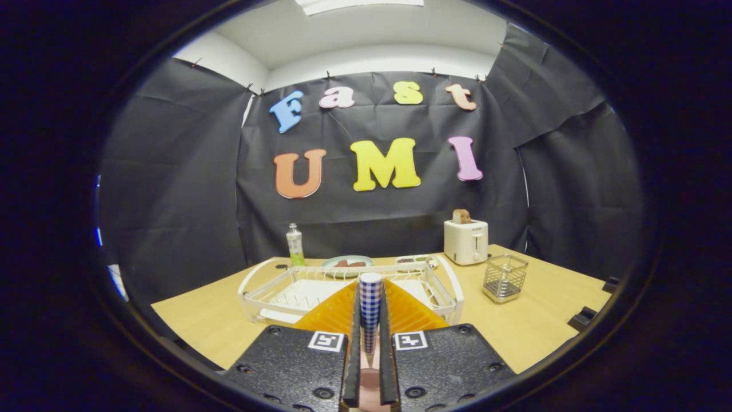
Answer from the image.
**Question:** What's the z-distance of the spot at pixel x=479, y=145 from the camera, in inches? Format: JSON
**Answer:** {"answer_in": 35.8}

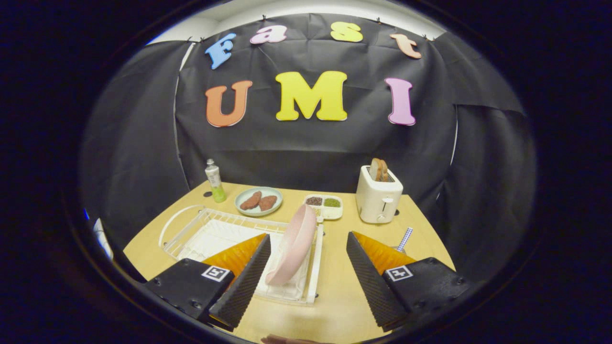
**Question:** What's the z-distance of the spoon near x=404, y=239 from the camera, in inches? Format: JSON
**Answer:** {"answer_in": 9.1}

